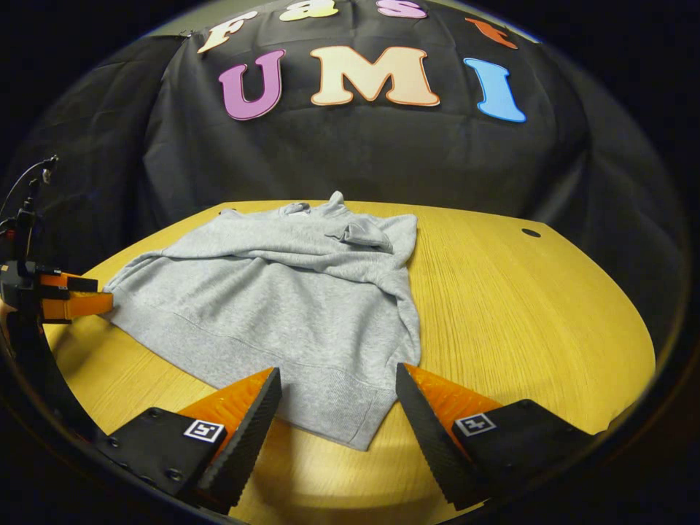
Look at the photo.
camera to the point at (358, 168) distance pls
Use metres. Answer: 0.658 m
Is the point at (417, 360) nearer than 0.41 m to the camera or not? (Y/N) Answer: Y
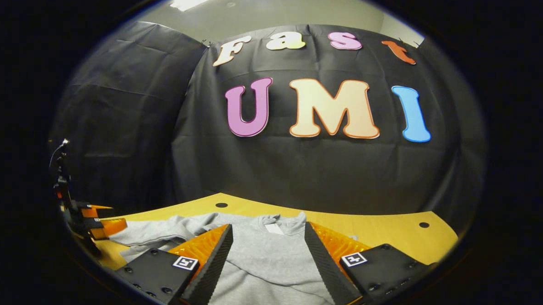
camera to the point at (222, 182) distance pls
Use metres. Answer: 0.791 m
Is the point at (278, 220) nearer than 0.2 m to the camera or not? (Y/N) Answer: N
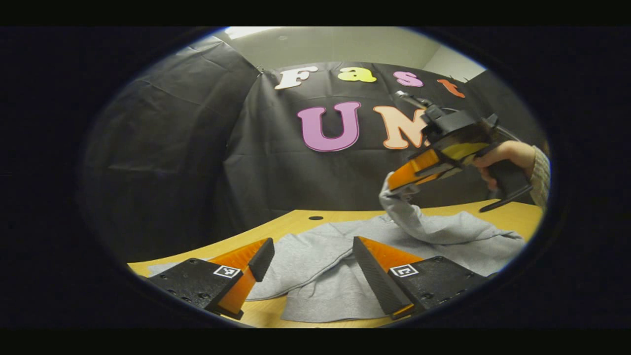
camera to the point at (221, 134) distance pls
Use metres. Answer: 0.655 m
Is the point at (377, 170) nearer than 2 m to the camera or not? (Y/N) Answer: Y
